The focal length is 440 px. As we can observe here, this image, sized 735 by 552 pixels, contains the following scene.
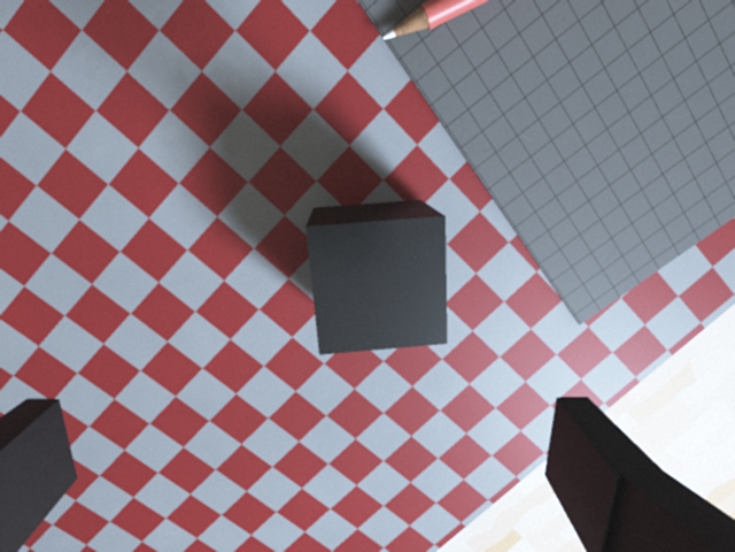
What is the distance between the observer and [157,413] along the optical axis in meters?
0.186

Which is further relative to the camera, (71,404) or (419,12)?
(71,404)

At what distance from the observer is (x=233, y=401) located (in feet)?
0.611

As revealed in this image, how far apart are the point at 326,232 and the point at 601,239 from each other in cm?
11.4

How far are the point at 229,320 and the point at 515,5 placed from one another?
153 mm

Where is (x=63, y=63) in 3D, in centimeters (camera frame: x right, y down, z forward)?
(-10.1, -7.0, 14.7)

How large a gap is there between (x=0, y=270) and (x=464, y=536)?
1141mm

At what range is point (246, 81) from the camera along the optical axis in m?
0.152

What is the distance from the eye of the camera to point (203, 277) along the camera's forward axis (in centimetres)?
17.0

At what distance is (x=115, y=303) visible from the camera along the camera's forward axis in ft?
0.561

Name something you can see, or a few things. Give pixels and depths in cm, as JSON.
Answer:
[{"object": "cube", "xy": [378, 276], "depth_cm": 13.2}]

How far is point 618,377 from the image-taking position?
7.65 inches

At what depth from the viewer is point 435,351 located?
185mm

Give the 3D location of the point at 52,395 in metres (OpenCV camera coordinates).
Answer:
(-0.128, 0.048, 0.180)

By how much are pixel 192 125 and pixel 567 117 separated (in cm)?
13.4

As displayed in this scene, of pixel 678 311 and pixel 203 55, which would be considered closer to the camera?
pixel 203 55

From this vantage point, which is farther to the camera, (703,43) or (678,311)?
(678,311)

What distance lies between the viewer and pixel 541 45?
6.03 inches
